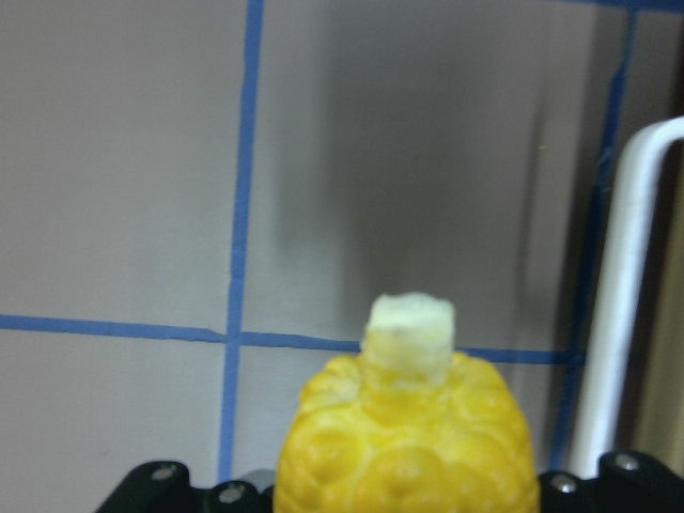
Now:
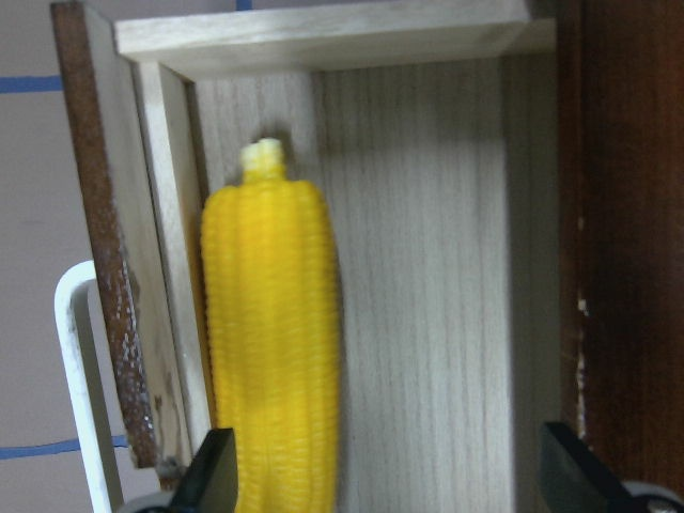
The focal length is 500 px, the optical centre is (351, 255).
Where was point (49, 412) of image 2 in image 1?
[342, 314]
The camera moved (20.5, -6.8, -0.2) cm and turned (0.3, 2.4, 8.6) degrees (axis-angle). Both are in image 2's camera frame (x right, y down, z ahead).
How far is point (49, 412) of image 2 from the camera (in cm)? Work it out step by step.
Match in image 1: (342, 314)
Lens distortion: small
With the camera's turn undone = (342, 314) rotated by (-0.3, -2.4, -8.6) degrees = (330, 319)
Parallax in x = 330 - 49 = 281 px
Pixels from centre = 330 - 351 = -21 px
Depth = (focal length × move right - pixels from centre × move ahead) / parallax = (500 × 20.5 - (-21) × (-0.2)) / 281 = (10250 - 4.2) / 281 = 10245.8 / 281 = 36.5 cm
